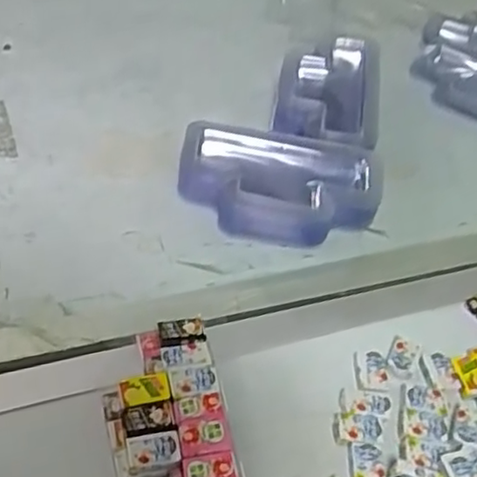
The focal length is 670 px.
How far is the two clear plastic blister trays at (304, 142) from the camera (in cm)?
51.3
